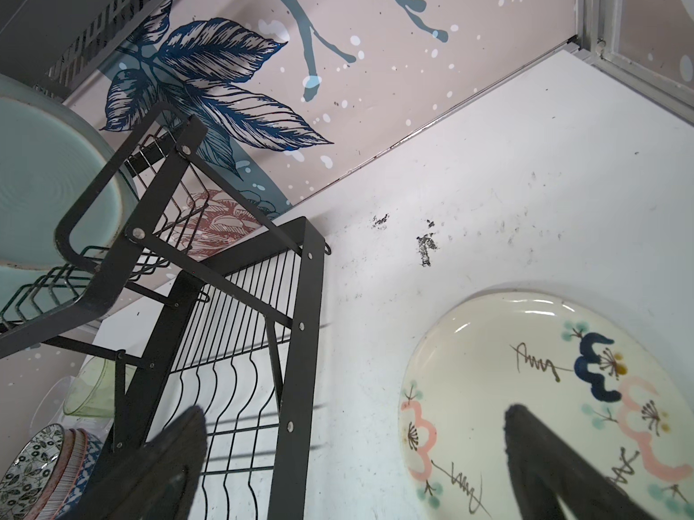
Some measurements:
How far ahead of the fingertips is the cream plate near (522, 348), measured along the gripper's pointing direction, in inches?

Around 5.2 inches

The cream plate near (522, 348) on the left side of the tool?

No

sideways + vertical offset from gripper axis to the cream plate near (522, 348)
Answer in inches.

5.8 inches right; 4.0 inches down

